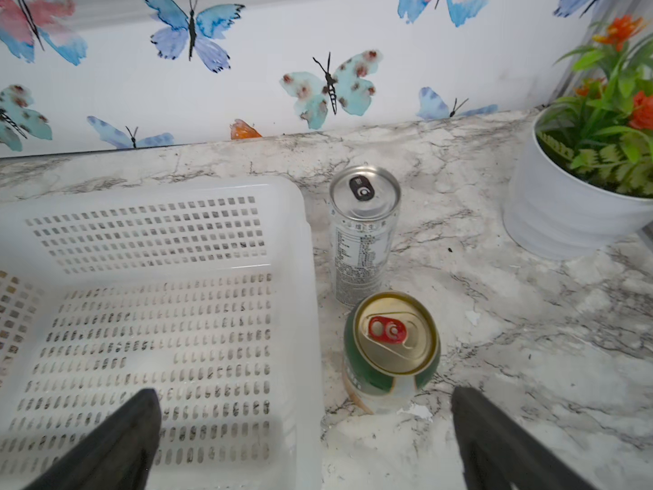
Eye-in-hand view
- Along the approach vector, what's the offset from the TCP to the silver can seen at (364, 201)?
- 15.1 cm
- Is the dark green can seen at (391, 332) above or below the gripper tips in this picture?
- above
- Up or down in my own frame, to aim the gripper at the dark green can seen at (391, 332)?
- down
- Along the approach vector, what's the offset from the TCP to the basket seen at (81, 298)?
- 22.7 cm
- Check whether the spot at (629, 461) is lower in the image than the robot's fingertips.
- yes
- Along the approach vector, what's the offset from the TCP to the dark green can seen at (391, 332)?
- 9.1 cm
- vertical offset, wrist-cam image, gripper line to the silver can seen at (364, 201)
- 0.9 cm up
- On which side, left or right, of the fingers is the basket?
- left
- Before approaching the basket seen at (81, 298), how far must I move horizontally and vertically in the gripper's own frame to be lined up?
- 26.1 cm left, then 13.5 cm down
